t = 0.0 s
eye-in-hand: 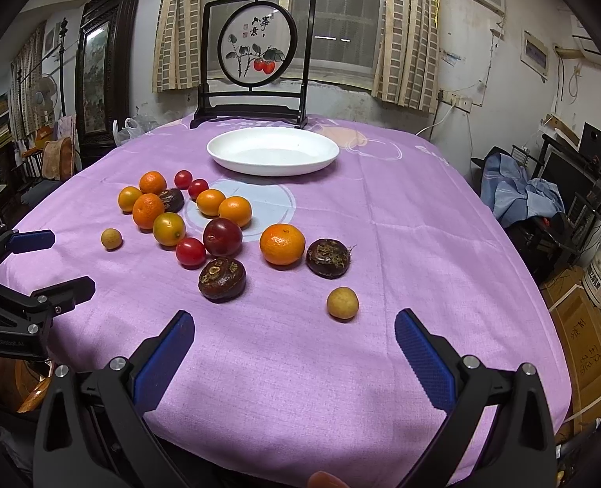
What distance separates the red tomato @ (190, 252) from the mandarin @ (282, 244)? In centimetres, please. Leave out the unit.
9.0
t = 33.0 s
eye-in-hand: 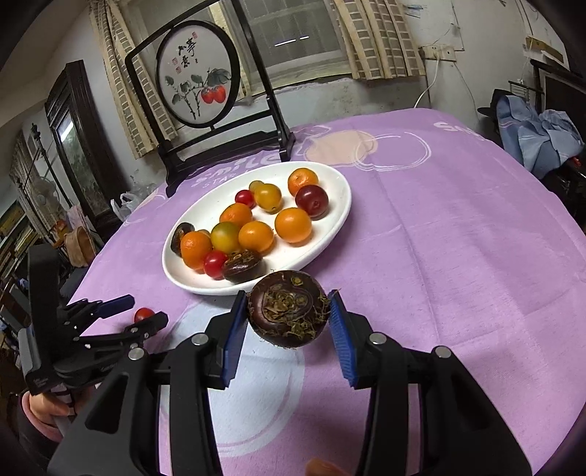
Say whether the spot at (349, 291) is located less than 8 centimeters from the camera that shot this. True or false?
false
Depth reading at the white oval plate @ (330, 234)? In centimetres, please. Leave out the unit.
19.8
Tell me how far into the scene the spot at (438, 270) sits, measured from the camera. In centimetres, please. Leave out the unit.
16.8
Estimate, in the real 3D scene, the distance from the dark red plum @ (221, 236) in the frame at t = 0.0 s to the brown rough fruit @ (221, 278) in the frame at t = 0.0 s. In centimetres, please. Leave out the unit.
4.7
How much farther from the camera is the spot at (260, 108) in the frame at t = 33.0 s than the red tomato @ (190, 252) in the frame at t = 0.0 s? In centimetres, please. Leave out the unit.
80.1
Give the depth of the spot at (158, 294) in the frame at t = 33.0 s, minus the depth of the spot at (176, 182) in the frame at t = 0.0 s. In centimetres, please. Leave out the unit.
-7.7
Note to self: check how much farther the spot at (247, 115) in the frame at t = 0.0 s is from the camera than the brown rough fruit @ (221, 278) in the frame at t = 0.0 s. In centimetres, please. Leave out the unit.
49.9
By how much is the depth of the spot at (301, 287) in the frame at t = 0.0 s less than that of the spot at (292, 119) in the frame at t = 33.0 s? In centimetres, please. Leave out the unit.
81.6
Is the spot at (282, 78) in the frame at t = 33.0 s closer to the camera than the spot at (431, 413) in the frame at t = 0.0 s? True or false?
false
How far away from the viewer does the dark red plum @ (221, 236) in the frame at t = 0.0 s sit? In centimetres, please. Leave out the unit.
22.1
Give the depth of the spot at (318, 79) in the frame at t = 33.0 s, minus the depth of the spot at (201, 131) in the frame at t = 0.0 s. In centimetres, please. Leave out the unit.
29.5
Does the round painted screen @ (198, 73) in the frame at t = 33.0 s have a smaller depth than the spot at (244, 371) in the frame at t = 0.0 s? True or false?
false
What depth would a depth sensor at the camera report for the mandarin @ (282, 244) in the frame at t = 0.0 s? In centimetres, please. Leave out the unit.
22.3
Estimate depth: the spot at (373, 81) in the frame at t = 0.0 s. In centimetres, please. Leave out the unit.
95.4
